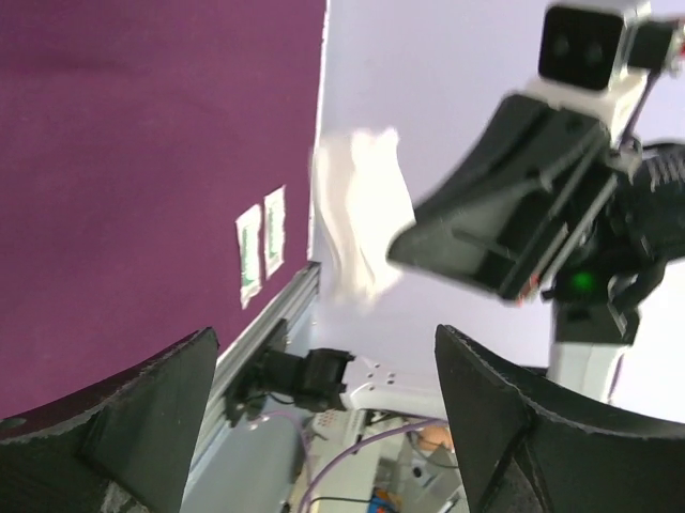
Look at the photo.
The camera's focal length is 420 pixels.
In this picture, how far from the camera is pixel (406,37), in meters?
Pixel (406,37) sits about 0.674 metres away.
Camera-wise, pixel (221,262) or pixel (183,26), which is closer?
Pixel (183,26) is closest.
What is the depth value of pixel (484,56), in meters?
Estimated at 0.657 metres.
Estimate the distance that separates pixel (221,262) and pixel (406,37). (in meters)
Roughly 0.481 metres in a straight line.
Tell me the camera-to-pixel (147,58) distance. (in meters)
0.301 metres or so.
